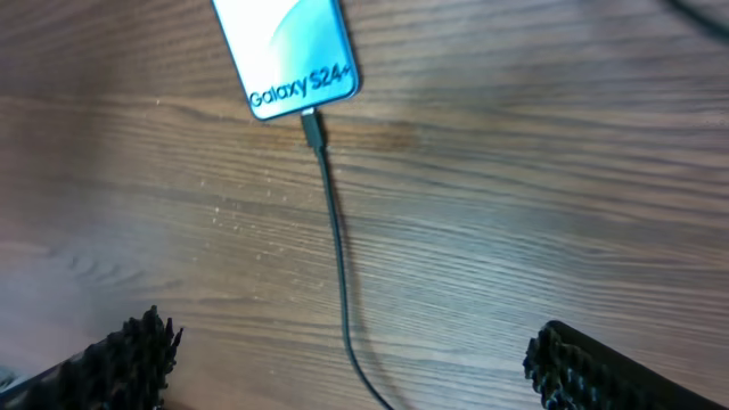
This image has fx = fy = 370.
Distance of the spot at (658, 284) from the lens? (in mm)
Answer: Maybe 191 mm.
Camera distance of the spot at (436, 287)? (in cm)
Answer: Approximately 24.0 cm.
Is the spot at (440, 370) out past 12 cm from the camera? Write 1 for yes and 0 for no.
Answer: 1
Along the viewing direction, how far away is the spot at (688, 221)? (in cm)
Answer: Depth: 17.6 cm.
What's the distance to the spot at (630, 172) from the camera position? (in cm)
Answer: Depth: 17.7 cm.
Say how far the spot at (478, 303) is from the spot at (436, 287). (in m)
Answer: I'd say 0.028 m.
